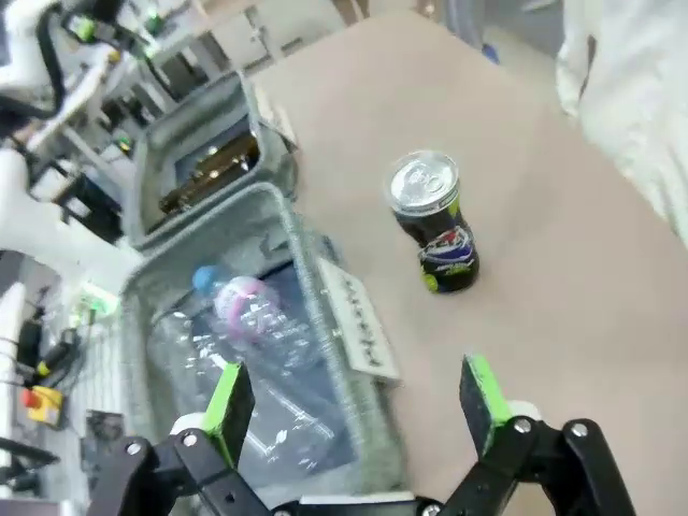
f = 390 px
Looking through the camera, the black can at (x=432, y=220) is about 26 cm away.
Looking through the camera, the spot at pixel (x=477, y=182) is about 40 cm away.
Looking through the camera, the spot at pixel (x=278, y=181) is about 46 cm away.
